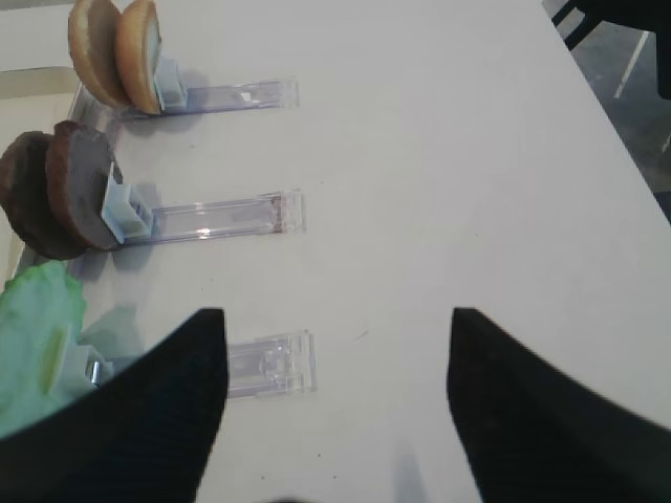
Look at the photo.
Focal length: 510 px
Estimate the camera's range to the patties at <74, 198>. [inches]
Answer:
13 inches
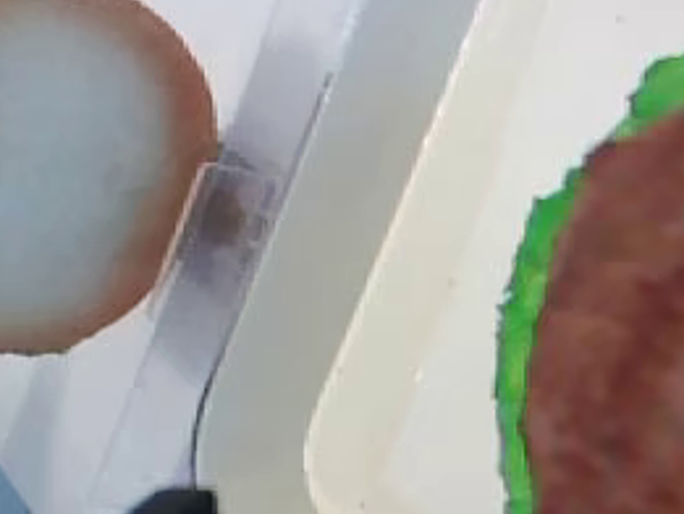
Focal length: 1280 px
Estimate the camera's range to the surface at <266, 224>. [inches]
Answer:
11 inches
